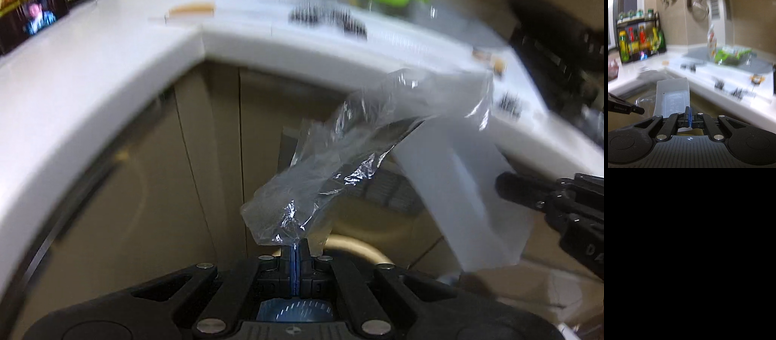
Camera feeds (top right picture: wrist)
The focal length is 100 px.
Please compare the grey mat seen at (756, 64) and point (731, 89) and say which is nearer to the camera.
1. point (731, 89) 2. the grey mat seen at (756, 64)
Answer: 1
Tell me the distance from the viewpoint to point (719, 29).
1. 6.3 inches 2. 12.3 inches 3. 24.1 inches
Answer: 3
What is the distance between the camera and the green-and-white packet seen at (729, 56)?
1. 7.3 inches 2. 10.5 inches 3. 21.9 inches 4. 15.2 inches
Answer: 4
